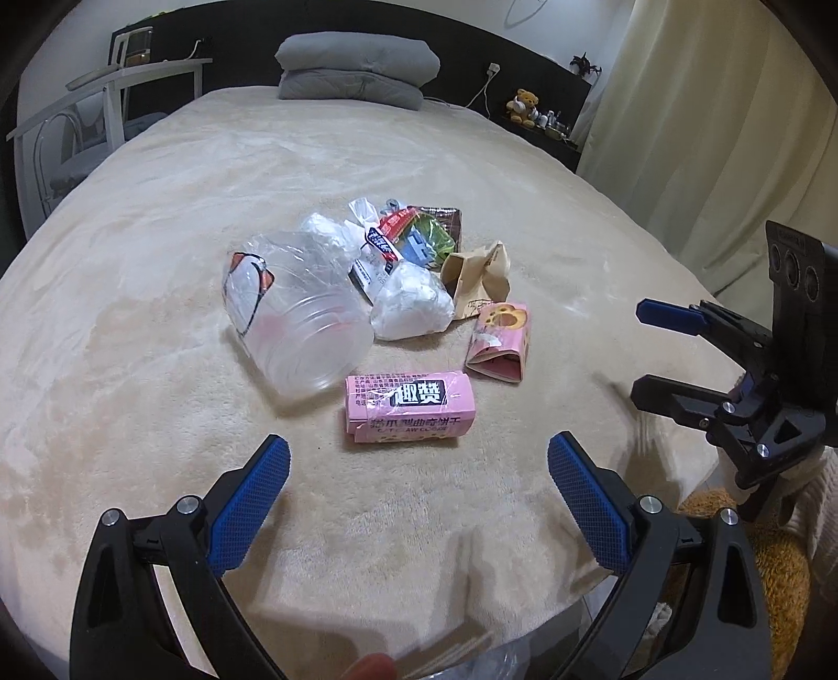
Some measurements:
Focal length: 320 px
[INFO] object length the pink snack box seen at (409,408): 6.5 centimeters
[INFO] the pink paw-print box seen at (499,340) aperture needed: 3.9 centimeters
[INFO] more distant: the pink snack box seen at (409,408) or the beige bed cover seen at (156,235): The beige bed cover
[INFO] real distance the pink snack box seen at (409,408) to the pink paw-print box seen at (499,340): 8.2 centimeters
